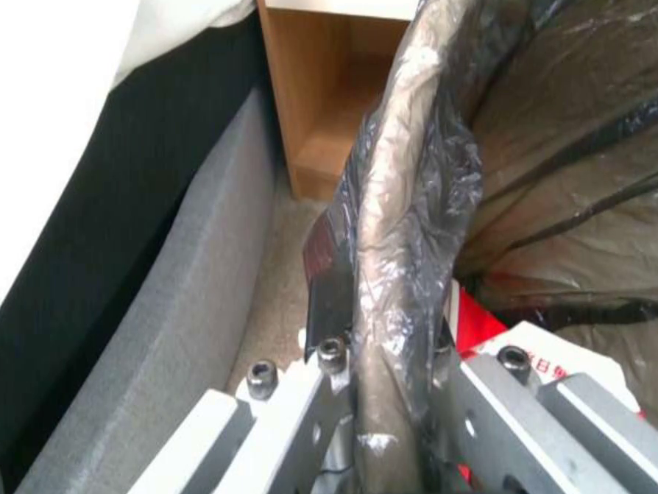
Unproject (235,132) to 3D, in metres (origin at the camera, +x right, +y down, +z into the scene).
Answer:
(-0.130, -0.120, 0.501)

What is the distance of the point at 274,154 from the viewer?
642 mm

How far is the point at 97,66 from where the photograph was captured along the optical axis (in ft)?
0.642

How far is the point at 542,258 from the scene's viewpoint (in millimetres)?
279

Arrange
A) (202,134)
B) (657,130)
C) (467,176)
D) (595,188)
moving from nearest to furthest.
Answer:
(467,176) < (657,130) < (595,188) < (202,134)

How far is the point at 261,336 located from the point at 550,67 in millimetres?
459

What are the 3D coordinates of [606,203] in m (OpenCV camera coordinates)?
(0.181, -0.021, 0.230)

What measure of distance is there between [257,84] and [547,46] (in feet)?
1.463

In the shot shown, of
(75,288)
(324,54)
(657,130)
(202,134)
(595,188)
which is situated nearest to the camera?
(657,130)

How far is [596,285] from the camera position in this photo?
263 mm

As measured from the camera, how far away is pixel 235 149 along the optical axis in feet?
1.624

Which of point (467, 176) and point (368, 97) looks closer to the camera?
point (467, 176)

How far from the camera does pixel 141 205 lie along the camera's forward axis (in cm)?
37.7

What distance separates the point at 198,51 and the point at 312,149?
0.840 ft

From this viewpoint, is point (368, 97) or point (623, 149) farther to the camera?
point (368, 97)

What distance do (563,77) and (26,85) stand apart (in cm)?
26.5

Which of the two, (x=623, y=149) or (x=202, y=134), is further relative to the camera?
(x=202, y=134)

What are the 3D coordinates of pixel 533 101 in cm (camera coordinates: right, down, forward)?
(11.3, -6.0, 19.6)

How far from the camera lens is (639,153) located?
20.1 centimetres

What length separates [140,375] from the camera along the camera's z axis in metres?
0.360

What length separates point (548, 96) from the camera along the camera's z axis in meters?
0.194

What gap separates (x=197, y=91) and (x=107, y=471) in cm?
31.4

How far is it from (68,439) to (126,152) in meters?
0.206
